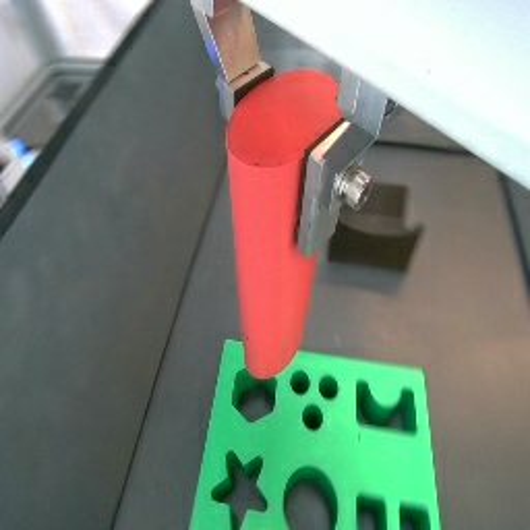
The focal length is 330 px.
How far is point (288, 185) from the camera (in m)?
0.128
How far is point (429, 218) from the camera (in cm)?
52.7
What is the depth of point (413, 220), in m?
0.529
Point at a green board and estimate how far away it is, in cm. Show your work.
Pixel: (359, 431)
Edges: (208, 435), (429, 435)
Span in pixels = 429 - 208 = 221 px
True span: about 22.9 cm
Distance from the camera = focal length * true span / span in pixels = 330 * 22.9 / 221 = 34.2 cm
